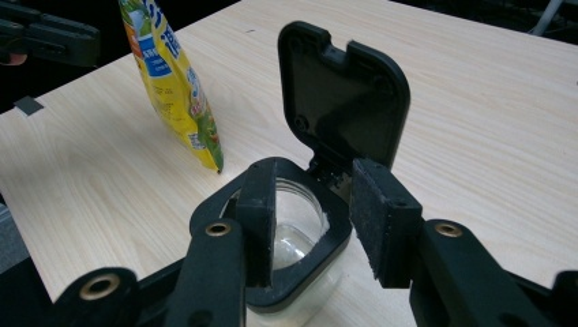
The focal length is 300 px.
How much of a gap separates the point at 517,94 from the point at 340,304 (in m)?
0.309

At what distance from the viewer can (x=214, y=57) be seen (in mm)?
431

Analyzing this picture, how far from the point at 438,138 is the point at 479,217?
9.1cm

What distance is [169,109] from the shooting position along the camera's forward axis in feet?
0.797

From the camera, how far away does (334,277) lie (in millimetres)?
217

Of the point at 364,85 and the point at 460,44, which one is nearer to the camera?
the point at 364,85

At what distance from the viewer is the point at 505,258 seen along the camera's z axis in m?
0.217

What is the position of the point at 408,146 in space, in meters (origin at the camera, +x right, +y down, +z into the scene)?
(0.119, -0.017, 0.294)

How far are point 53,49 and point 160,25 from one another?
96 mm

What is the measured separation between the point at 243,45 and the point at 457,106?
30.5 centimetres

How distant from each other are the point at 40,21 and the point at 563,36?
2.073m

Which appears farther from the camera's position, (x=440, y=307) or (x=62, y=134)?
(x=62, y=134)

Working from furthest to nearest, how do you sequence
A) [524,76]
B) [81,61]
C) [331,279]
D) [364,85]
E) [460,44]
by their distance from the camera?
1. [460,44]
2. [524,76]
3. [81,61]
4. [331,279]
5. [364,85]

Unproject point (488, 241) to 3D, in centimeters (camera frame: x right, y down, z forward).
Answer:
(15.3, 6.0, 22.5)

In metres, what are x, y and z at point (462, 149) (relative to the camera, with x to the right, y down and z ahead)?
(0.169, -0.014, 0.286)

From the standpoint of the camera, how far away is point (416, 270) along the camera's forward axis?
7.3 cm

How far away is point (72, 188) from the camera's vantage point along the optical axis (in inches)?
11.57

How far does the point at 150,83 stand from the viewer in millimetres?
232

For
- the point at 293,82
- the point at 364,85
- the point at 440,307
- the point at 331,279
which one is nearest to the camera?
the point at 440,307

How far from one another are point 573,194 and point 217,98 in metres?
0.364

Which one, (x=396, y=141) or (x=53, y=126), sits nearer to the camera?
(x=396, y=141)

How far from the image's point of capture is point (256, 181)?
89 mm

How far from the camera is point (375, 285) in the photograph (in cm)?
21.1
